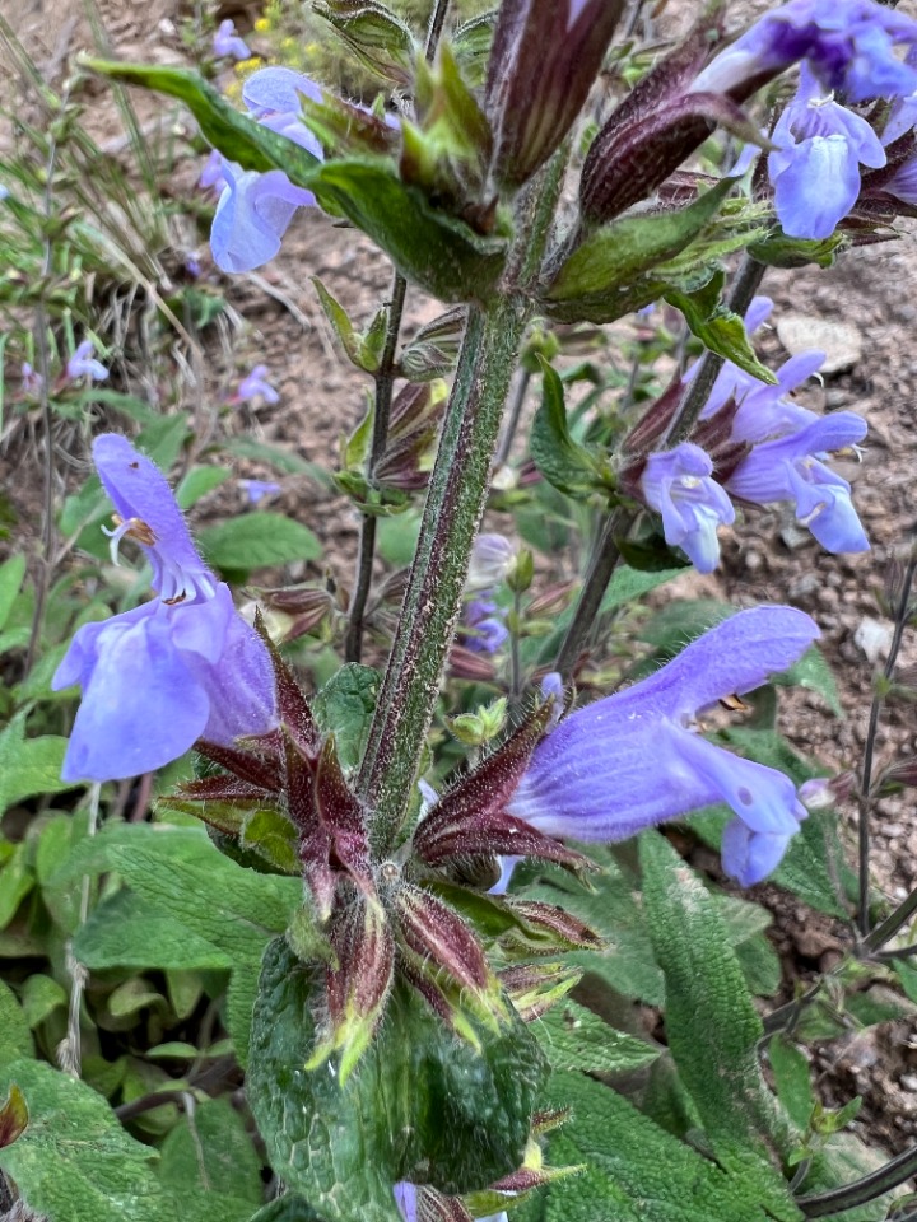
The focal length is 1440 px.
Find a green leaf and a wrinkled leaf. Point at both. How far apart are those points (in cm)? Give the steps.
Green leaf: at (218, 120), depth ≈ 10.2 cm
Wrinkled leaf: at (385, 1099), depth ≈ 12.2 cm
Offset in the image plane ≈ 7.7 cm
Depth offset = 12.2 - 10.2 = 2.0 cm
Straight-line distance = sqrt(offset in the image plane^2 + depth offset^2) = sqrt(7.7^2 + 2.0^2) = 8.0 cm
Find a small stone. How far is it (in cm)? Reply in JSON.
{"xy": [822, 340], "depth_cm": 36.6}
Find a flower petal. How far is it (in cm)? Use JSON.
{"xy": [135, 702], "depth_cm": 10.9}
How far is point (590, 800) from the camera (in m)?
0.129
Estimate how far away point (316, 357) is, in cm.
43.7
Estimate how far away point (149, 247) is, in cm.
44.4
